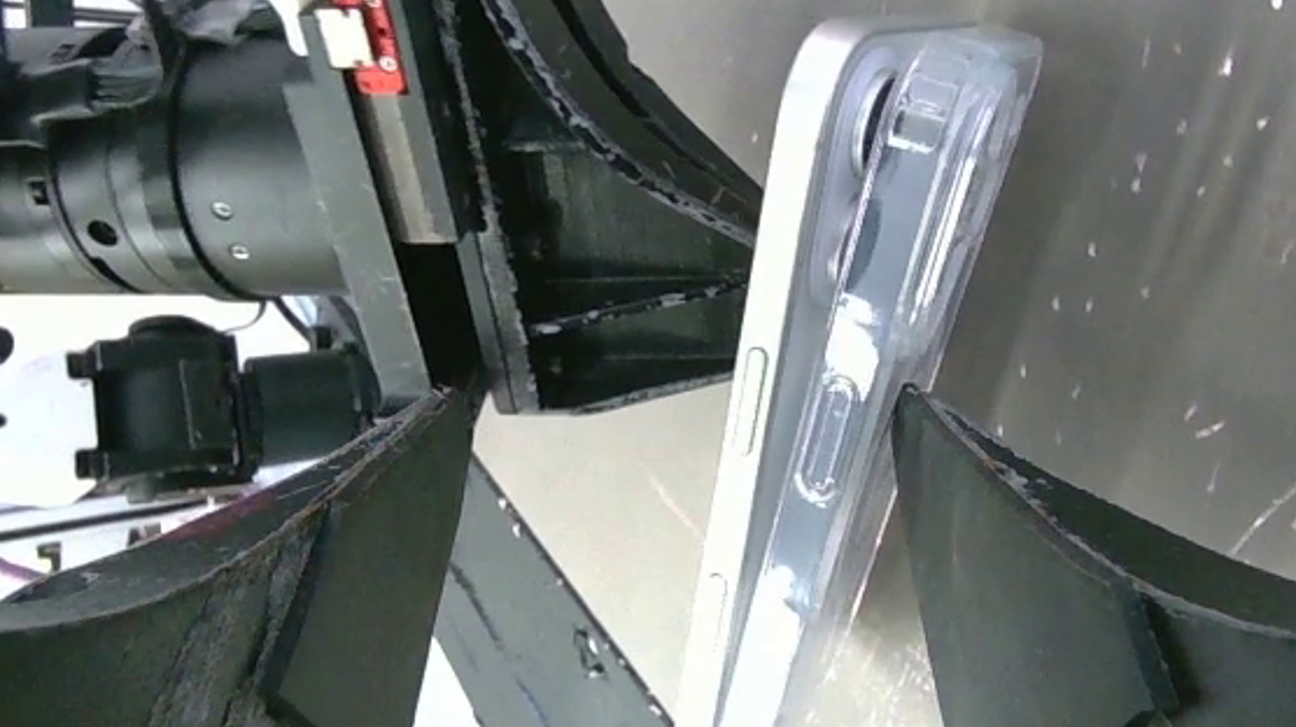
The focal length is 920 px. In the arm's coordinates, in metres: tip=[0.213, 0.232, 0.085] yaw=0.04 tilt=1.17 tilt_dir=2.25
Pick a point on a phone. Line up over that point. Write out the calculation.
Phone: pixel (763, 513)
Going straight down, the gripper lands at: (972, 376)
Error right in the image ≈ 0.010 m (as if seen from straight overhead; perspective puts the point's pixel left of the landing spot)
Error up in the image ≈ -0.015 m
Image right, in the arm's axes = (cos(yaw), sin(yaw)) = (cos(0.04), sin(0.04)) = (0.999, 0.040)
Image up, in the arm's axes = (-sin(yaw), cos(yaw)) = (-0.040, 0.999)
Move = error right × image right + error up × image up = 0.010 × (0.999, 0.040) + (-0.015) × (-0.040, 0.999) = (0.011, -0.015) m
Goal = tip + move = (0.213, 0.232) + (0.011, -0.015) = (0.224, 0.217) m
Length of the move = √(0.011² + (-0.015)²) = 0.019 m
Lined up before the move (within 0.02 m)? 0.019 < 0.02, so yes
